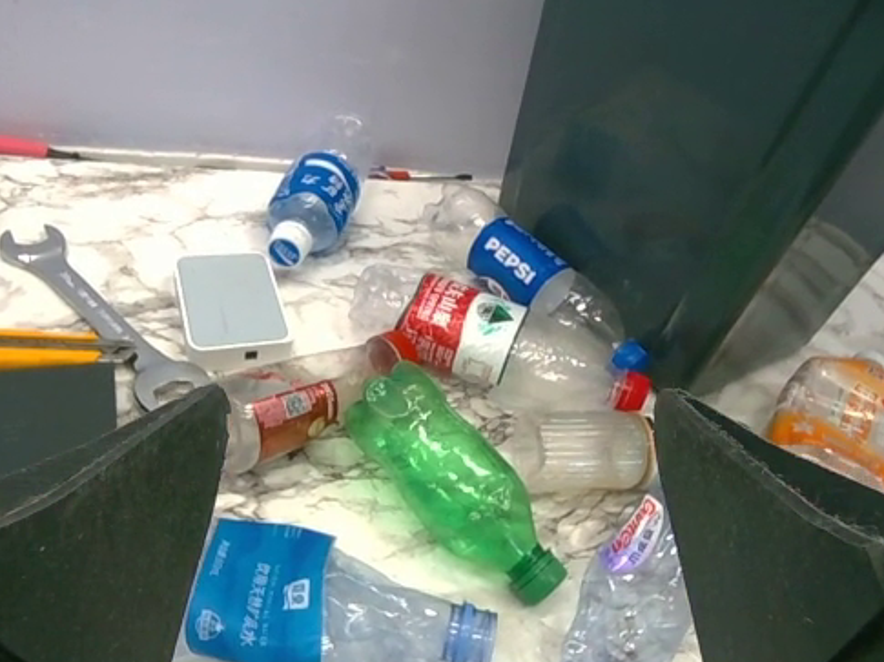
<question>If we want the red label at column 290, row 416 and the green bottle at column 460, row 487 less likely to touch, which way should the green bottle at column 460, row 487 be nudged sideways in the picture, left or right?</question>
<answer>right</answer>
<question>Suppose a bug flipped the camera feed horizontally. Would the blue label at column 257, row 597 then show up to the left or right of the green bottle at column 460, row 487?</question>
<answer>right</answer>
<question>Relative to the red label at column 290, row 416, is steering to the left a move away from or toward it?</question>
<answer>toward</answer>
